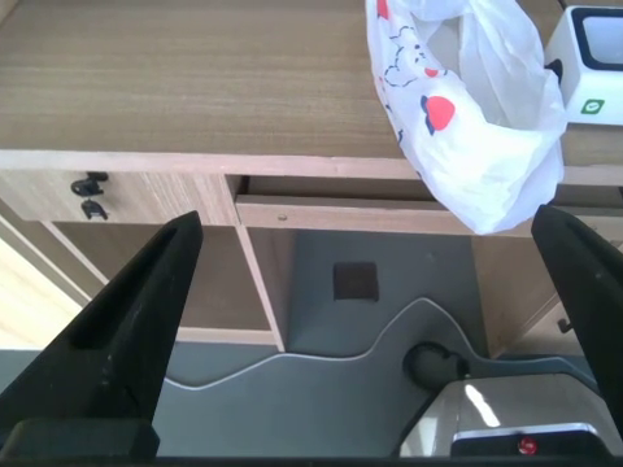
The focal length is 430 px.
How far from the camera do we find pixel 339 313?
106.2cm

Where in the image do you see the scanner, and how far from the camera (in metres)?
(618, 59), 0.405 metres

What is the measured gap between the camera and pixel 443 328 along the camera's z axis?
1.028m

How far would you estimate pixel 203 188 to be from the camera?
1.616 ft

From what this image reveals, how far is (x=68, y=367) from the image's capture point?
0.079m

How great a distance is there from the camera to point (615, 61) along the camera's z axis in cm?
40.4

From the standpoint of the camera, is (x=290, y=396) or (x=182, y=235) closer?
(x=182, y=235)

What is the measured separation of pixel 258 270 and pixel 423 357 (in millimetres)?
518

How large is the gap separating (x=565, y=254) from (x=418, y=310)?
0.985 meters

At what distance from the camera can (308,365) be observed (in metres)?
0.994

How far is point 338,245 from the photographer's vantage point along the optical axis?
1.174m

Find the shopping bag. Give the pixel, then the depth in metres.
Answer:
[480,130], 0.302 metres

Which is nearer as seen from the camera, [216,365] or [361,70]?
[361,70]

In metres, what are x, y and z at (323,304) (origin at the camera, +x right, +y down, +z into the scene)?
(0.031, 0.181, 1.078)

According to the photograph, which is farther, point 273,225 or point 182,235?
point 273,225

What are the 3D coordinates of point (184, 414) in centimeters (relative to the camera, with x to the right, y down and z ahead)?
(-28.0, 40.3, 94.6)

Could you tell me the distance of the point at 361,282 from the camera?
1.109 metres

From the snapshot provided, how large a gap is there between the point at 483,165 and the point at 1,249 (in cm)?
63.3

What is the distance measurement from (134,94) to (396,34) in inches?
11.43
